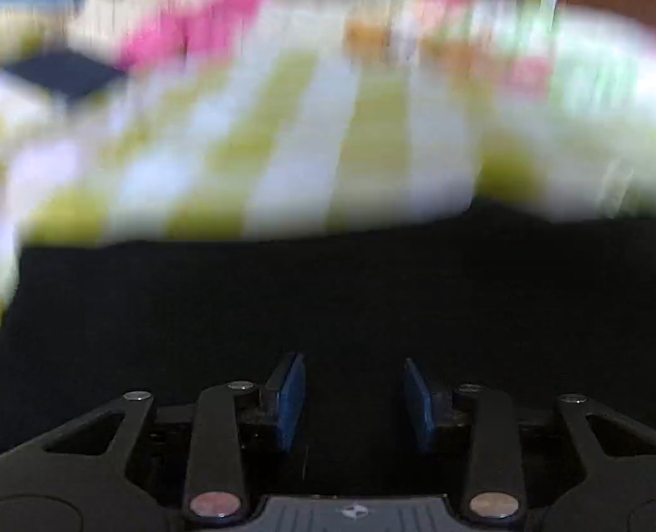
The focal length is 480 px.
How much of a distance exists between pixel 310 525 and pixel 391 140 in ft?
1.171

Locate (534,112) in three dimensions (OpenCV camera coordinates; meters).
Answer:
(0.226, -0.169, 0.474)

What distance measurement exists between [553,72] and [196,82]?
1.596 feet

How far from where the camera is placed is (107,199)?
0.316 metres

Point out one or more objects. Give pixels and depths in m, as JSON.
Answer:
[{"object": "green-and-white checked sheet", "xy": [287, 131], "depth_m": 0.399}]

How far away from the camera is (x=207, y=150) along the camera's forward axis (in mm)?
375

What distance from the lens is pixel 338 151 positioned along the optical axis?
366 millimetres

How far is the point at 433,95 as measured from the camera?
0.465m

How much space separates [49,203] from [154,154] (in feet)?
0.323

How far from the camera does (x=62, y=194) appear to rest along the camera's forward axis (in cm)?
32.0

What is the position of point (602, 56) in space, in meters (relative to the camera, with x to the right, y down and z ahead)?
(0.506, -0.388, 0.722)

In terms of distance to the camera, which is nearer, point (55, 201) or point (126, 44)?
point (55, 201)

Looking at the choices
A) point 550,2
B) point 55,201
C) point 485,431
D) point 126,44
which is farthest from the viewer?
point 550,2

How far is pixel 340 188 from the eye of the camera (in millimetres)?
321

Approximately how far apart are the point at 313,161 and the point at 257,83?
0.703 feet

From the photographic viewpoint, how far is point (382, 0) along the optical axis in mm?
952

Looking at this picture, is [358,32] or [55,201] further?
[358,32]

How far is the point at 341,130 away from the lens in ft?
1.309
